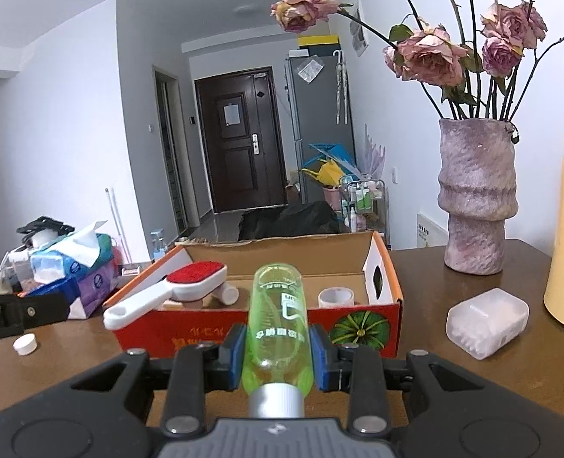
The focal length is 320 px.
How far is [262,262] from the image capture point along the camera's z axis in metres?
0.535

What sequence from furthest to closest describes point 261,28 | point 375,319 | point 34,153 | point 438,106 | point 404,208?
point 261,28
point 34,153
point 404,208
point 438,106
point 375,319

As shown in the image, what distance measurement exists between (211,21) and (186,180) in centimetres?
222.4

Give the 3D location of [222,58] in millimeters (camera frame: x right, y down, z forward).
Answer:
(-893, -2621, 4340)

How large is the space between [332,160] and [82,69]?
2.532 metres

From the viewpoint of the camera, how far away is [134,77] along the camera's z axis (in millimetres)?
2703

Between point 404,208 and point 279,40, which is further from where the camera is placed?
point 279,40

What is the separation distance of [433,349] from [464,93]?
346mm

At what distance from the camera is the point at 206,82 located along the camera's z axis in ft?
14.669

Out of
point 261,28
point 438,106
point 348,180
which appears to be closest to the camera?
point 438,106

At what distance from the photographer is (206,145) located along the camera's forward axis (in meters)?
4.740

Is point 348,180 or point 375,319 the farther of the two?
point 348,180

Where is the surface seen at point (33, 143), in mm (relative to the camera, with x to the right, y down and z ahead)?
(-2569, -963, 2501)

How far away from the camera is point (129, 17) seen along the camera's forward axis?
8.082 ft

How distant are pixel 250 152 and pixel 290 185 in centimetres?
80.5

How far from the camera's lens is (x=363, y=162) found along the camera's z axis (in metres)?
2.601

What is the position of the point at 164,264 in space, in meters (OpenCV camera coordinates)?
(-0.186, 0.054, 0.483)

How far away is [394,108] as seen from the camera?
1615mm

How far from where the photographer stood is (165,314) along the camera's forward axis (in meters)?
0.316

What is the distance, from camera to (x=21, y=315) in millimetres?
106

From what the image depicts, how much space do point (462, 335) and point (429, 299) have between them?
11.4 centimetres

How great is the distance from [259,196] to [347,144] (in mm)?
2216

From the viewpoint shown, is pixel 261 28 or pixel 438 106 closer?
pixel 438 106
